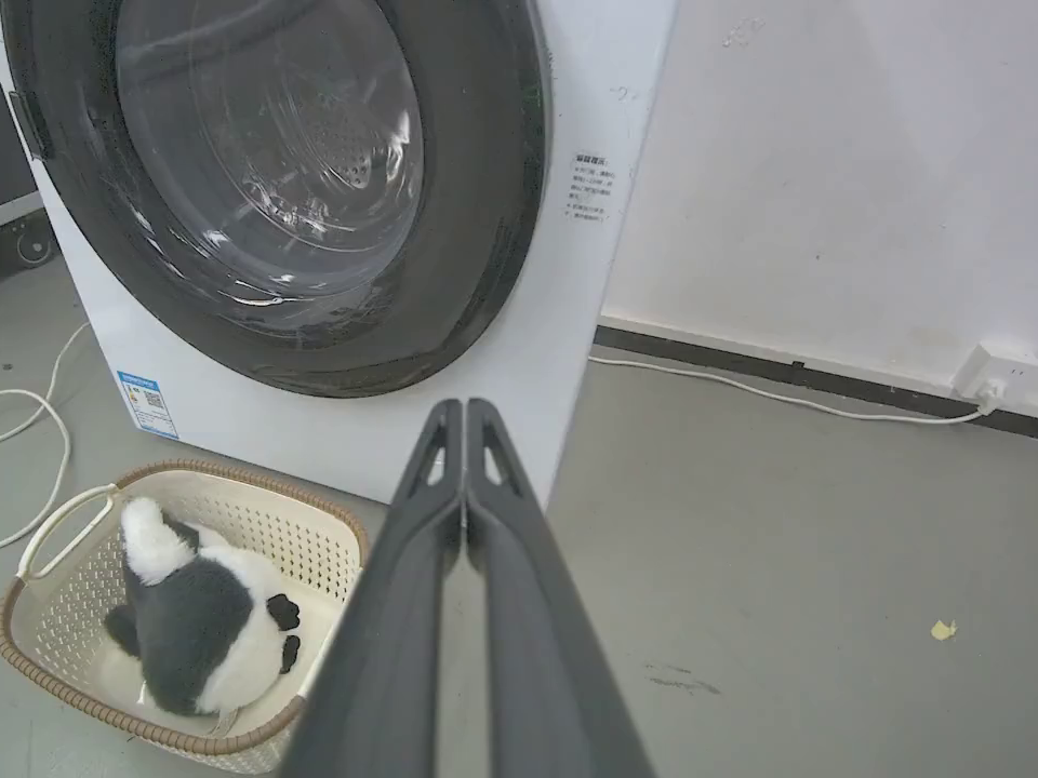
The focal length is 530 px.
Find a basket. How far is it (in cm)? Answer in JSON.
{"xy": [274, 520], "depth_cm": 58.3}
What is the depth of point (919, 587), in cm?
66.6
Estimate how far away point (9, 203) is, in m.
1.096
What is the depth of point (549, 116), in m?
0.347
